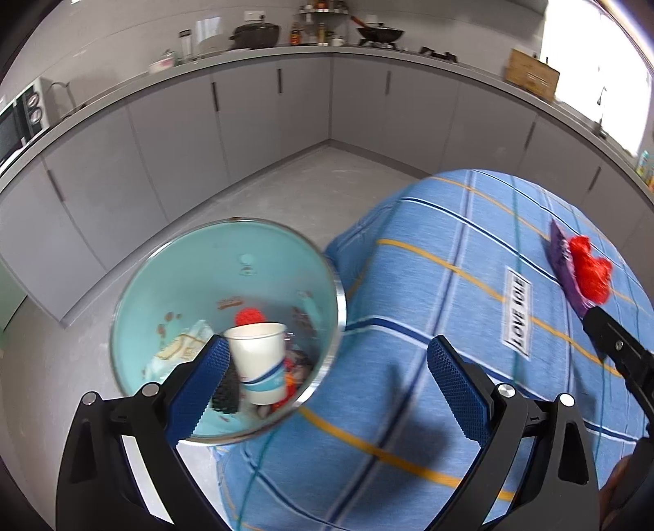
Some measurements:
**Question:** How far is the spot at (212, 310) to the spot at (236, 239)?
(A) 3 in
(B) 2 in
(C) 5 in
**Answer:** C

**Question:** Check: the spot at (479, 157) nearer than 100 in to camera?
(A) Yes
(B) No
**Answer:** A

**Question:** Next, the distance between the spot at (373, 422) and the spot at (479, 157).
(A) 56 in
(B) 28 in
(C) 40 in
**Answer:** A

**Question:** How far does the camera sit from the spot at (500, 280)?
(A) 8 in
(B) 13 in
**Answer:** A

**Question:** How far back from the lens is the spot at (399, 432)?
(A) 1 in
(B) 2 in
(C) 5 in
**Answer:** C

